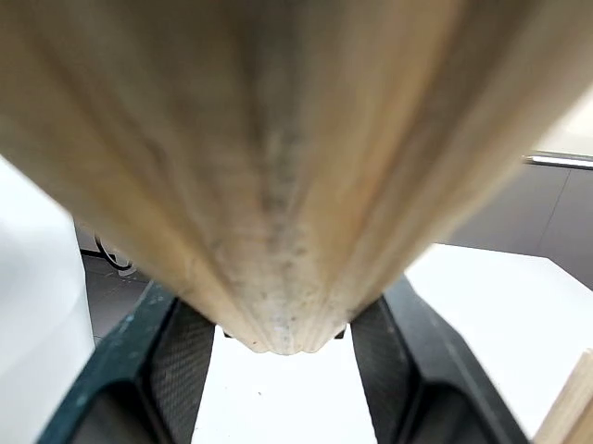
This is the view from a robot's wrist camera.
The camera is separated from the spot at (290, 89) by 3.3 cm.
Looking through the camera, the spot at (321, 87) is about 3.3 cm away.
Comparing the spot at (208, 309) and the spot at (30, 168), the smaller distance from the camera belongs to the spot at (30, 168).
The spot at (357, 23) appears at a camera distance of 2.9 cm.
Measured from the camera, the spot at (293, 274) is 5.9 cm away.
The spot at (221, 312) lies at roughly 7.3 cm from the camera.
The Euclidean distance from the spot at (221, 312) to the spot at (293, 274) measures 2.6 cm.
